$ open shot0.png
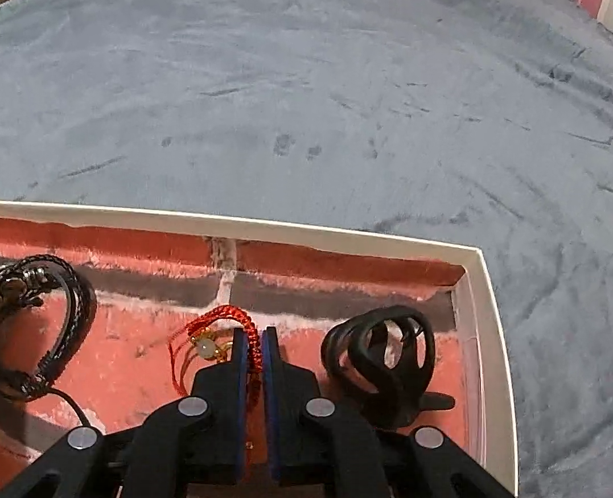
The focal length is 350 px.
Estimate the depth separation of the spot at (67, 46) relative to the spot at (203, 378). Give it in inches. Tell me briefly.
By about 9.7 in.
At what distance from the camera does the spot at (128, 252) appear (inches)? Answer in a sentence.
Its depth is about 6.3 in.
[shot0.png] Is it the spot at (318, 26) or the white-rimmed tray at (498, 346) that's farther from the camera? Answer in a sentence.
I'd go with the spot at (318, 26).
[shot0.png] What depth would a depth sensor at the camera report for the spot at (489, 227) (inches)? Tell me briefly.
8.4 in or so.
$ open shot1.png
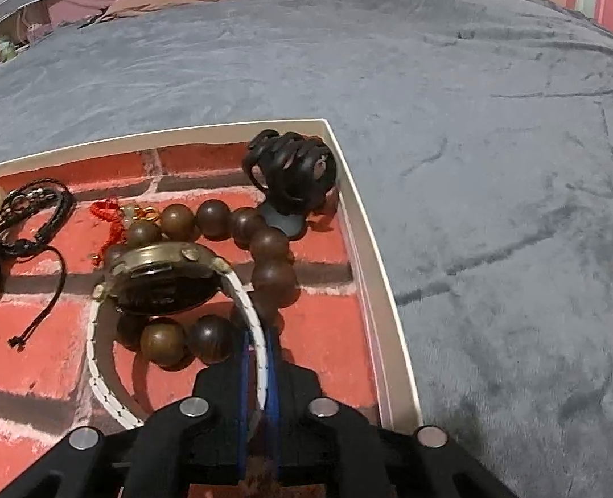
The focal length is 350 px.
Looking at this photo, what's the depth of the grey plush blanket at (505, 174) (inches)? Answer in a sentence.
It's about 9.2 in away.
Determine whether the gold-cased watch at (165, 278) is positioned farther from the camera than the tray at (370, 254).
No.
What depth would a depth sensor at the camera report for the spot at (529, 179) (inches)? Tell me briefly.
Depth: 9.0 in.
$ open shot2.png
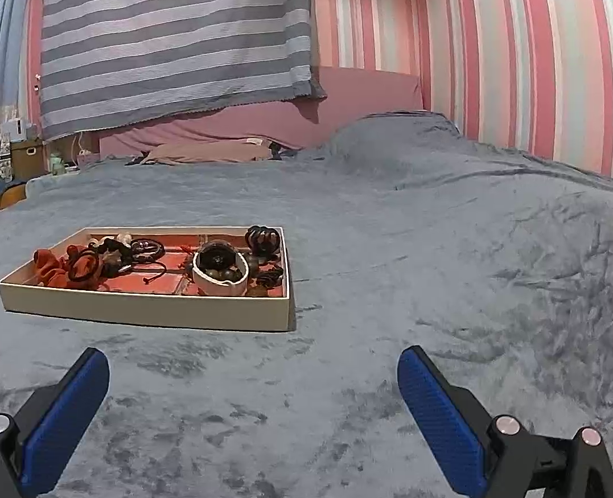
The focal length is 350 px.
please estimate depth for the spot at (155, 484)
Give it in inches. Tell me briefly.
Somewhere near 6.1 in.
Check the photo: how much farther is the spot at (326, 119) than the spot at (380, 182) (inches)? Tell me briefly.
Roughly 35.8 in farther from the camera.
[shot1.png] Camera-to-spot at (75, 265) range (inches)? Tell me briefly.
About 6.6 in from the camera.
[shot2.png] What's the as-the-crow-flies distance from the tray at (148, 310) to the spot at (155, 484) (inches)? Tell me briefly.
Somewhere around 7.0 in.
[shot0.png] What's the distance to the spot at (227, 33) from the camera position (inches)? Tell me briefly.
13.9 in.
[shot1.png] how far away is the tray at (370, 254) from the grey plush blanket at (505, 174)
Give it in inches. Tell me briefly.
About 6.6 in, straight-line.
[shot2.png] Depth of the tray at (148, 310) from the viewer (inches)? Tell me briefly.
Somewhere near 11.9 in.
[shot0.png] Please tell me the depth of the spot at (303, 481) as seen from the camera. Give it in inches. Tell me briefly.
2.6 in or so.
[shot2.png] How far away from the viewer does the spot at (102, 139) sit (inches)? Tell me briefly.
Approximately 70.7 in.
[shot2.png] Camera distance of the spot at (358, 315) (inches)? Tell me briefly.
Estimated at 13.8 in.
